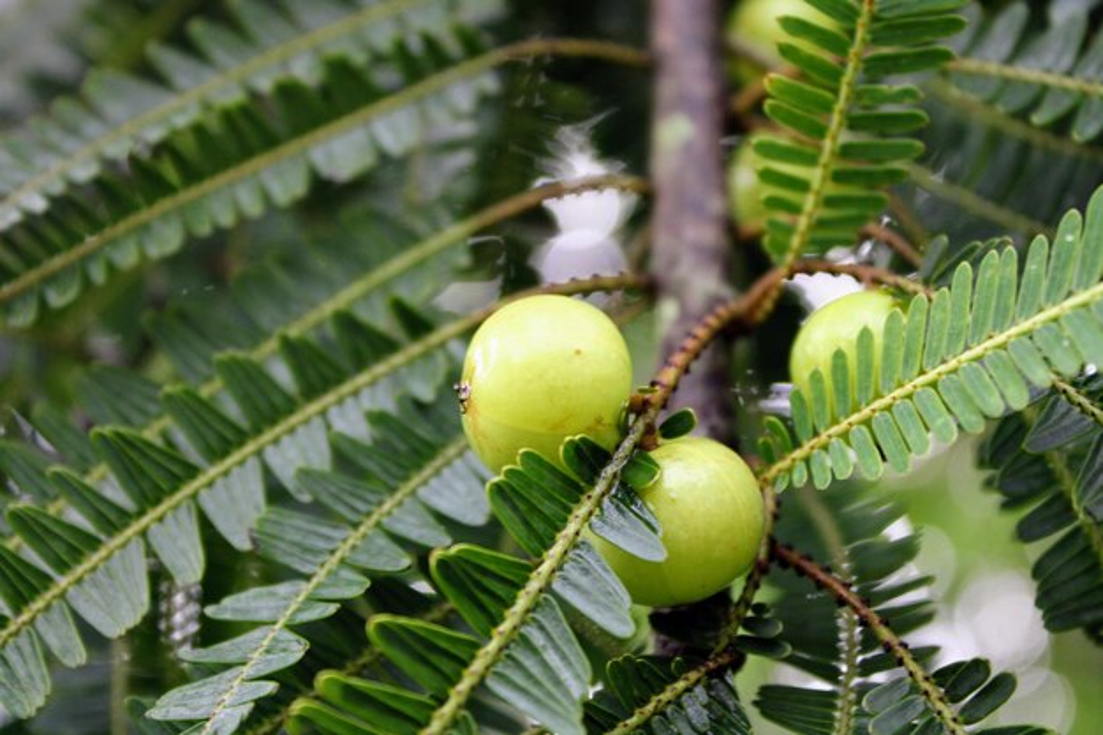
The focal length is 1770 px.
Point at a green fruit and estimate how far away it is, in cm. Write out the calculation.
Location: (543, 379)
Opposite edges: (464, 430), (617, 330)
Size in pixels = √((617 − 464)² + (430 − 330)²) = 183 px
Actual size ≈ 2.7 cm
Depth = focal length × actual size ÷ size in pixels = 1770 × 2.7 ÷ 183 = 26.1 cm
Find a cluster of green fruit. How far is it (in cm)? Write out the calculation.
Location: (591, 393)
Opposite edges: (471, 344), (763, 510)
Size in pixels = √((763 − 471)² + (510 − 344)²) = 336 px
Actual size ≈ 4.8 cm
Depth = focal length × actual size ÷ size in pixels = 1770 × 4.8 ÷ 336 = 25.3 cm
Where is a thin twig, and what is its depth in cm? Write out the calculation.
Location: (862, 274)
Opposite edges: (795, 263), (929, 289)
Size in pixels = √((929 − 795)² + (289 − 263)²) = 136 px
Actual size ≈ 2.2 cm
Depth = focal length × actual size ÷ size in pixels = 1770 × 2.2 ÷ 136 = 28.6 cm
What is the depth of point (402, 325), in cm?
33.2
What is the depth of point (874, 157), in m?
0.301
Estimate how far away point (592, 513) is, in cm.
24.7
